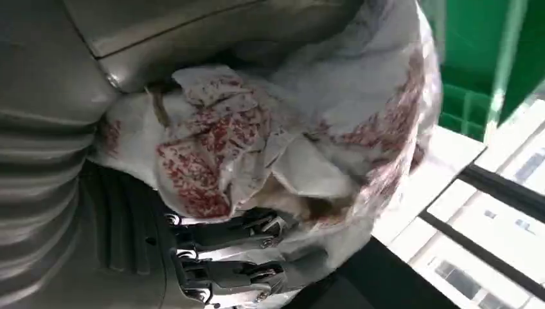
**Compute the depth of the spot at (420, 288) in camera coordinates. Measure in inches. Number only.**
9.3

